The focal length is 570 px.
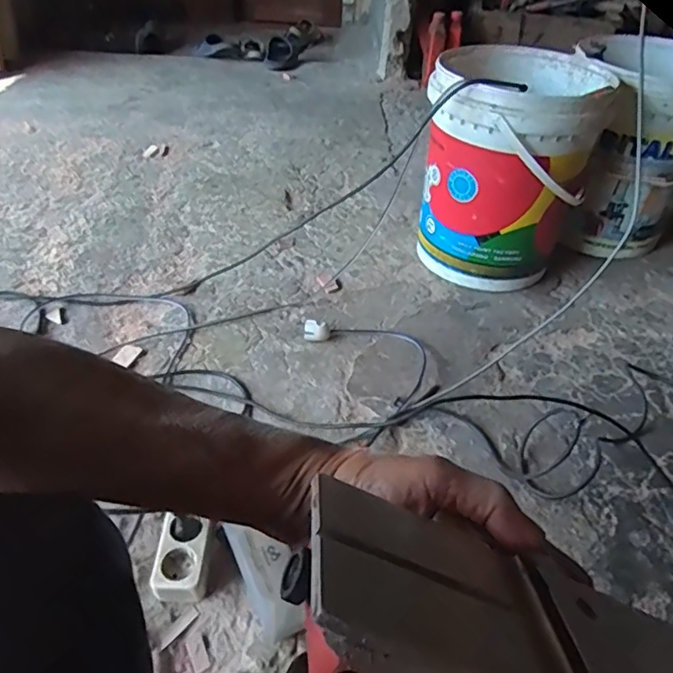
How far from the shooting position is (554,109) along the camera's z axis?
855 millimetres

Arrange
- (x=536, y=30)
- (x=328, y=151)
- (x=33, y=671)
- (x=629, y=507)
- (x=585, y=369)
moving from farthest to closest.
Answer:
(x=536, y=30)
(x=328, y=151)
(x=585, y=369)
(x=629, y=507)
(x=33, y=671)

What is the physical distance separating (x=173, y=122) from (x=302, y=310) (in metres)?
0.967

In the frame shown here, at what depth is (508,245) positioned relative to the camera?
103.1cm

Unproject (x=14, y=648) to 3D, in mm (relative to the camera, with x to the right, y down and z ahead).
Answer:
(-132, 128, 233)

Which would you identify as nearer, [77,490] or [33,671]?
[33,671]

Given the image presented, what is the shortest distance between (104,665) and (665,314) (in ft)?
3.595

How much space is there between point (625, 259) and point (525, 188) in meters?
0.384

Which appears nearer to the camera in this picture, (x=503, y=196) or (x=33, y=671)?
(x=33, y=671)

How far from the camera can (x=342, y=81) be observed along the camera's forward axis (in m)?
2.039

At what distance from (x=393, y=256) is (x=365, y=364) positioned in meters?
0.335

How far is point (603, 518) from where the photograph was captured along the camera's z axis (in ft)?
2.404

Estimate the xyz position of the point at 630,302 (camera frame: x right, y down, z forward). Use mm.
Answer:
(565, -66, 1097)

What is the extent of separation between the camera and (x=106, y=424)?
26.5 cm

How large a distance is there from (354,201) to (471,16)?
1.199m

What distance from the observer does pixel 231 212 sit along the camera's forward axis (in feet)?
4.388

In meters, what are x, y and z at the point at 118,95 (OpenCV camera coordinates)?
(-0.689, -0.761, 1.797)

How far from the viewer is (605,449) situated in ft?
2.677

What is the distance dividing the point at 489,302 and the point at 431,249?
6.33 inches

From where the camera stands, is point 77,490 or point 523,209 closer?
point 77,490

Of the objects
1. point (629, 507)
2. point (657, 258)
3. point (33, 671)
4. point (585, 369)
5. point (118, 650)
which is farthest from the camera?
point (657, 258)

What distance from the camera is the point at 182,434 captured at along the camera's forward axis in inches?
11.02

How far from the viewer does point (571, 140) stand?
900 mm
